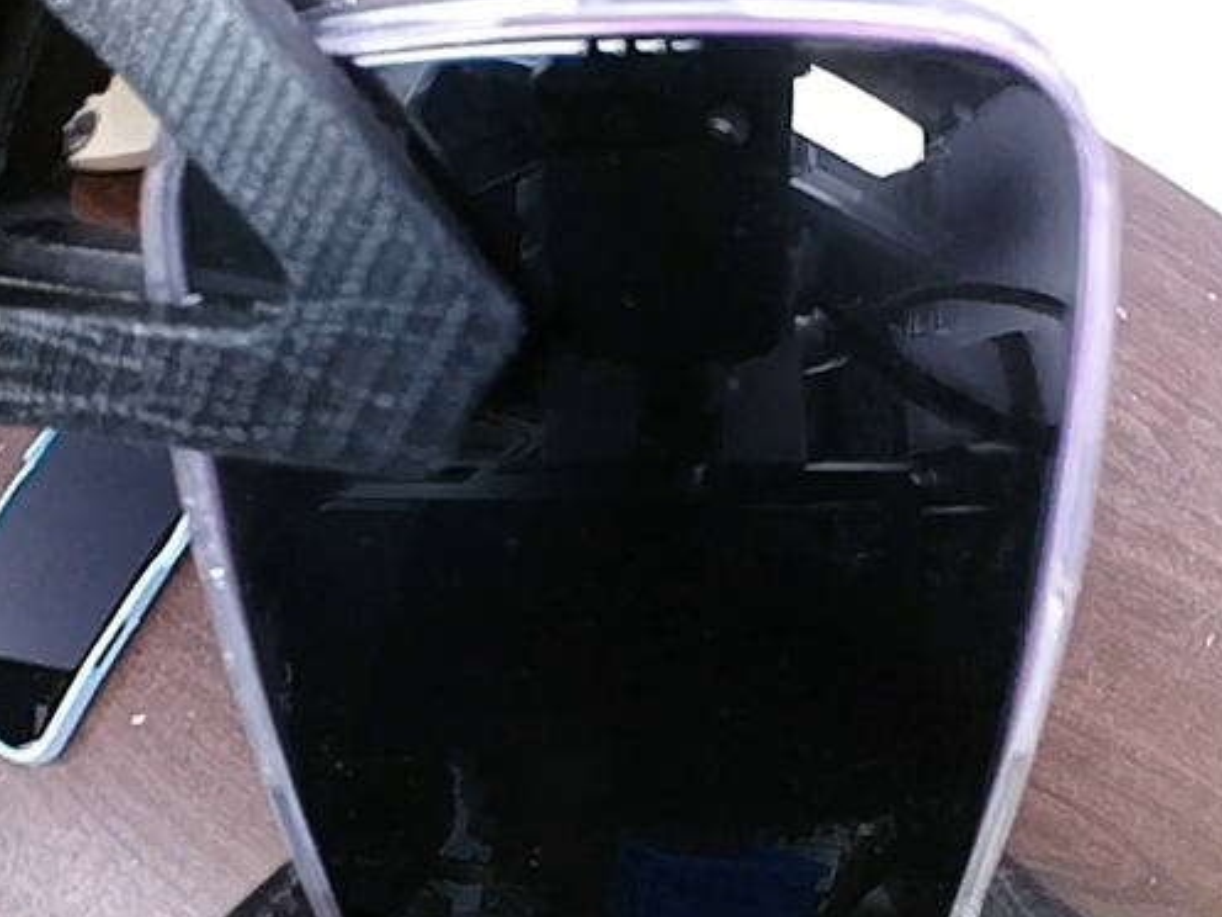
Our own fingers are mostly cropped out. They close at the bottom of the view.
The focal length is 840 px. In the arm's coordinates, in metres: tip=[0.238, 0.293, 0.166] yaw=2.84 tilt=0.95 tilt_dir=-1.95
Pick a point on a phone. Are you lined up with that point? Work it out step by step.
Phone: at (65, 568)
Going straight down, the gripper lands at: (646, 910)
Error right in the picture ≈ -0.184 m
Error up in the picture ≈ 0.094 m
Picture right, in the arm's axes = (cos(yaw), sin(yaw)) = (cos(2.84), sin(2.84)) = (-0.955, 0.297)
Picture up, in the arm's axes = (-sin(yaw), cos(yaw)) = (-0.297, -0.955)
Move = error right × picture right + error up × picture up = -0.184 × (-0.955, 0.297) + 0.094 × (-0.297, -0.955) = (0.148, -0.144) m
Target = tip + move = (0.238, 0.293) + (0.148, -0.144) = (0.386, 0.149) m
Length of the move = √(0.148² + (-0.144)²) = 0.206 m
Lined up (within 0.02 m)? 0.206 ≥ 0.02, so no
